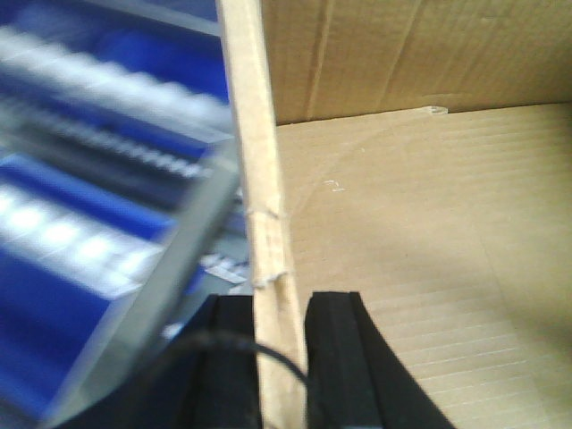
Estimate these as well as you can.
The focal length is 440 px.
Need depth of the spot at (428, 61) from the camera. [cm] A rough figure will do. About 30cm
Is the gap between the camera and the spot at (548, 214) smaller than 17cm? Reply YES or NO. NO
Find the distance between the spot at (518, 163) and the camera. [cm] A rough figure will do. About 33cm
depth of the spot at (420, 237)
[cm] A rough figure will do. About 31cm
